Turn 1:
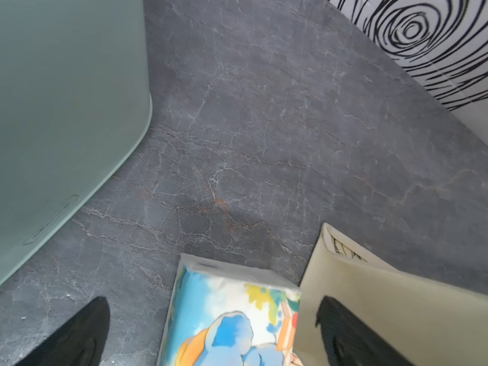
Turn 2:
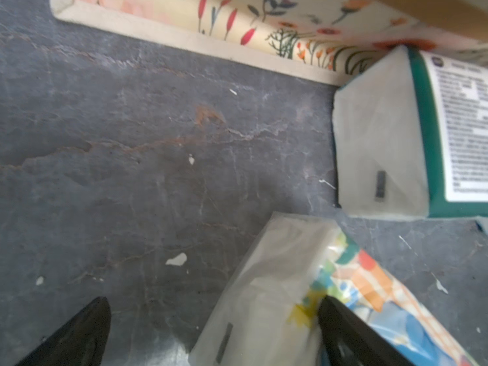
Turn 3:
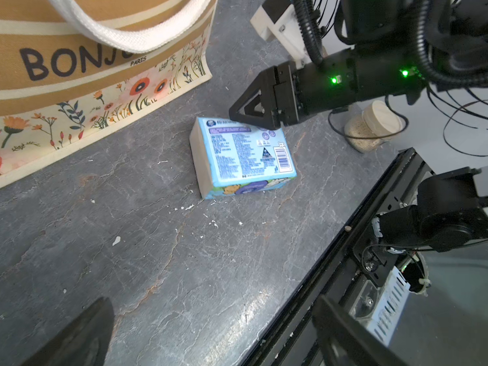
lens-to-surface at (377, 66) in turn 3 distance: 22.6 cm
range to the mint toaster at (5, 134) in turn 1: 5.8 cm
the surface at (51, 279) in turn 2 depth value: 9.4 cm
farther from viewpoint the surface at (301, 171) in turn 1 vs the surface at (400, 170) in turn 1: the surface at (400, 170) in turn 1
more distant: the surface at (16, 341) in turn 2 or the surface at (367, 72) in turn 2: the surface at (367, 72) in turn 2
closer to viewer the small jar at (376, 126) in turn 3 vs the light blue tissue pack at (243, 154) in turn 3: the light blue tissue pack
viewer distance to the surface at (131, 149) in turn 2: 11.5 cm
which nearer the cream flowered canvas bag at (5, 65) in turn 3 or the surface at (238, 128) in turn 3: the cream flowered canvas bag at (5, 65) in turn 3
